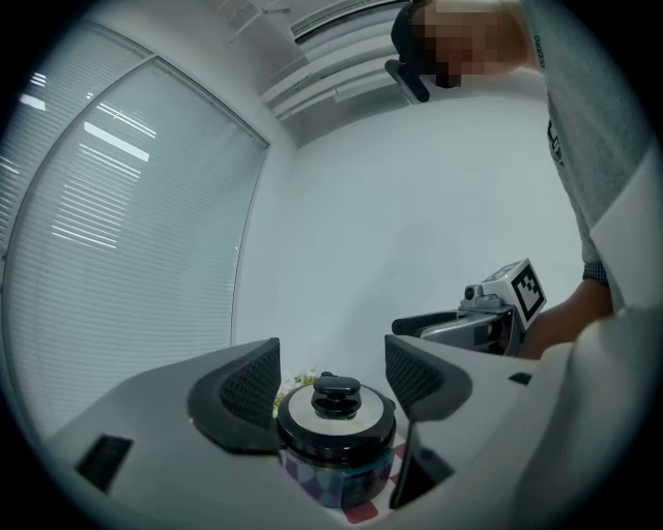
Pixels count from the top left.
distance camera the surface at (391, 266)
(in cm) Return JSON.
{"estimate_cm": 68.0}
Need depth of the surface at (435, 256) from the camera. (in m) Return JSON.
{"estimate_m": 0.599}
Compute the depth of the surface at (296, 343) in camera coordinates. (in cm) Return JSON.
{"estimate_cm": 81.1}
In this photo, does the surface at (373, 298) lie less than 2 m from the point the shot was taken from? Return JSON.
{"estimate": true}
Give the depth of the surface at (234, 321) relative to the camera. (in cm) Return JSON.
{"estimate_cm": 69.6}
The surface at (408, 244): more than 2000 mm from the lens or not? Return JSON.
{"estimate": false}
